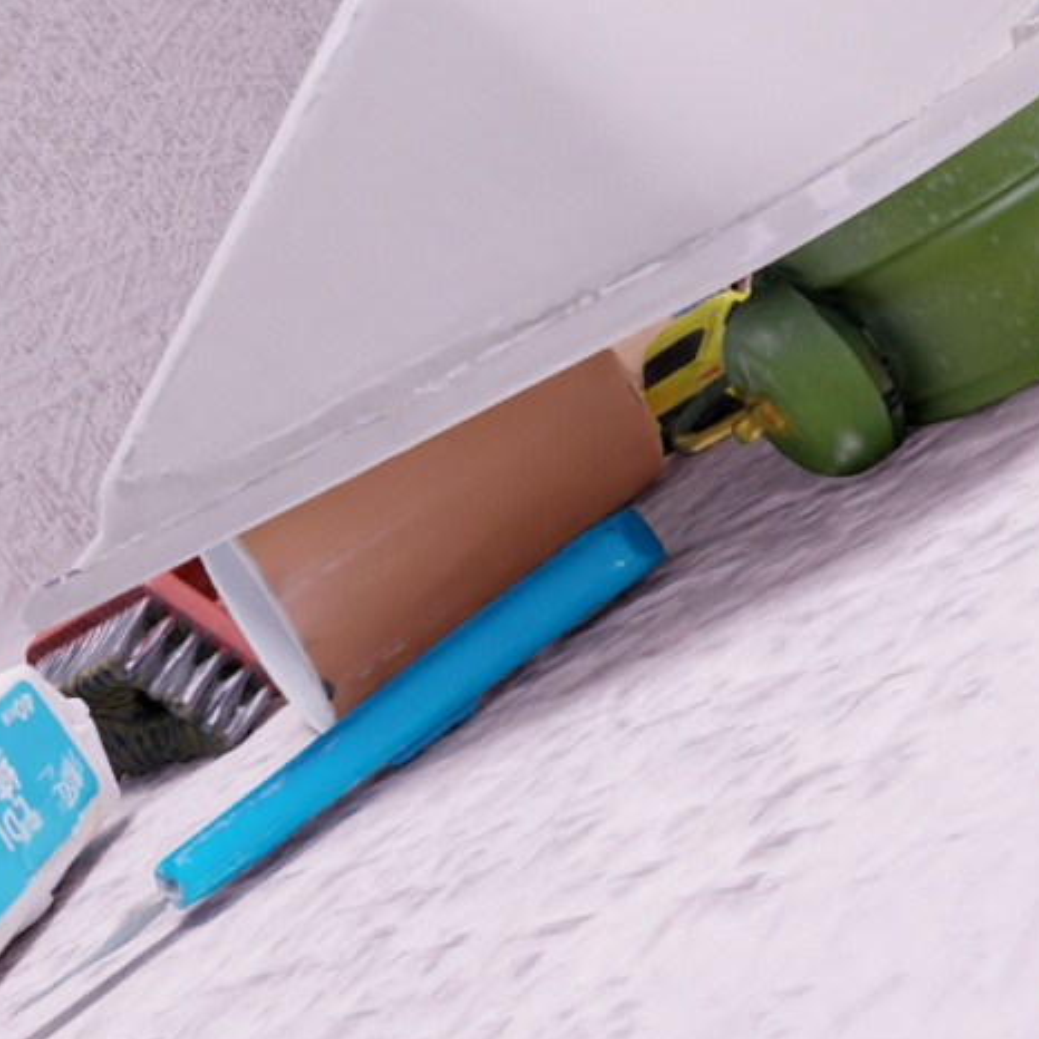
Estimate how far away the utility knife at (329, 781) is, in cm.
48.0
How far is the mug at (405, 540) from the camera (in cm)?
58.2
